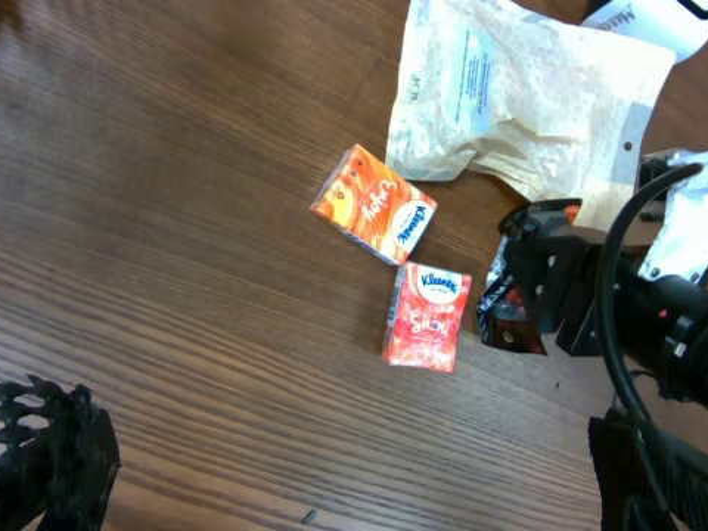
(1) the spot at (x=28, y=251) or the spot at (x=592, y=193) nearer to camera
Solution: the spot at (x=28, y=251)
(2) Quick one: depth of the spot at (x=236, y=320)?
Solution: approximately 33 cm
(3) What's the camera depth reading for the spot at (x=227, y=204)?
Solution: approximately 32 cm
